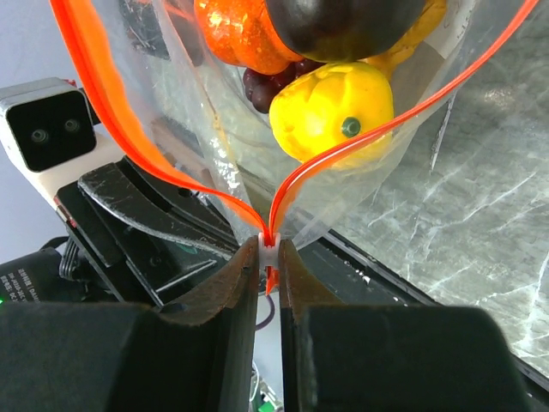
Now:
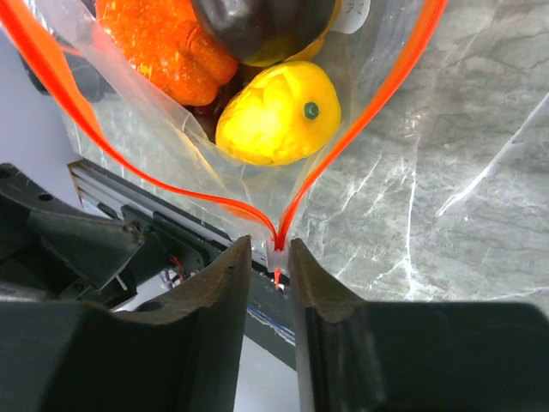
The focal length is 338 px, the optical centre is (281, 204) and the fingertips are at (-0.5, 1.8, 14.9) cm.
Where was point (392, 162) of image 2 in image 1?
[547, 183]
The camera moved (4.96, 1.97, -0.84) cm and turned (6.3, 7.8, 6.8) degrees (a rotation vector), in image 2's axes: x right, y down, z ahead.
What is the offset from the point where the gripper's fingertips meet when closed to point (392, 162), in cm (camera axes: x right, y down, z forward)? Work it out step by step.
In image 1: (547, 183)
Lens distortion: small
Corrected for the turn = (547, 183) rotated by (-6.3, -7.8, -6.8) degrees = (477, 195)
Shift in x = 477 - 392 = 85 px
Pixels from centre = 477 - 281 = 196 px
Depth = (focal length * move right - pixels from centre * move ahead) / shift = (338 * 4.96 - 196 * (-0.84)) / 85 = (1676.48 - (-164.64)) / 85 = 1841.12 / 85 = 21.7 cm
Right of the camera = (x - centre x) * depth / focal length = (392 - 281) * 21.7 / 338 = 7.1 cm
Down from the camera = (y - centre y) * depth / focal length = (162 - 204) * 21.7 / 338 = -2.7 cm
Offset = (right, down, depth) - fingertips = (7.1, -2.7, 21.7) - (-0.5, 1.8, 14.9) = (7.6, -4.5, 6.8) cm
Between the fingers? no
